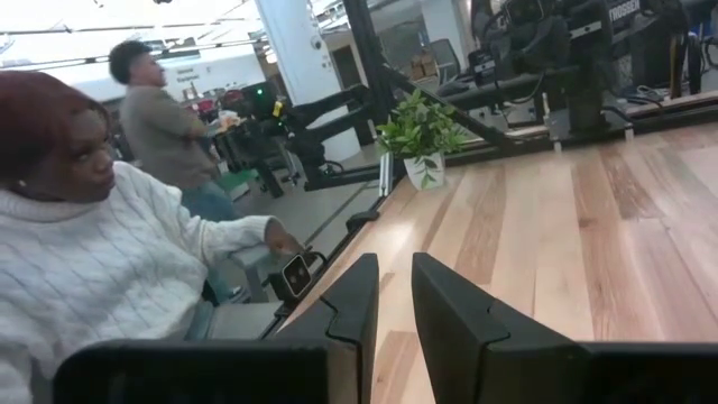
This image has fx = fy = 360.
1. Work out how far the surface at (231, 80) is from the camera's viewpoint. (in metres) Leave out the unit.
4.60
2. Distance of the table at (527, 247) from the lens (metres)? Leave out the unit.
0.42
3. At what distance from the camera does the surface at (598, 347) appear (metres)? Leave out the unit.
0.04
4. Looking at this photo, would you say the surface at (258, 67) is nearer to the camera than the surface at (318, 48)?
no
5. Need depth of the surface at (313, 67) from the camera. (in metres) Leave out the unit.
3.36
6. Looking at this photo, what's the depth of the surface at (603, 101) (metres)? Leave out the unit.
0.62
7. Estimate the distance from the camera to the surface at (573, 302). (in metres) Leave out the unit.
0.32
8. how far away is the surface at (598, 347) from the surface at (258, 67)
(in metres) Leave out the unit.
5.15
